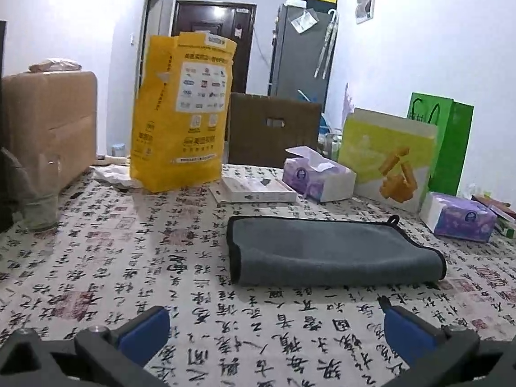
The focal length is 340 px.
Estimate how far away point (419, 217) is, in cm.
68.3
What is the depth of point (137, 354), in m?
0.11
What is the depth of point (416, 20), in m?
1.44
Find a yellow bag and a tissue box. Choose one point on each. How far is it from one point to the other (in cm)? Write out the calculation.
Yellow bag: at (180, 107), depth ≈ 56.5 cm
Tissue box: at (315, 177), depth ≈ 67.1 cm
Offset across the image ≈ 27.7 cm
Depth offset = 67.1 - 56.5 = 10.6 cm
Straight-line distance = √(offset across the image² + depth offset²) = √(27.7² + 10.6²) = 29.7 cm
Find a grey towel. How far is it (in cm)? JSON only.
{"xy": [318, 244], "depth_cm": 47.3}
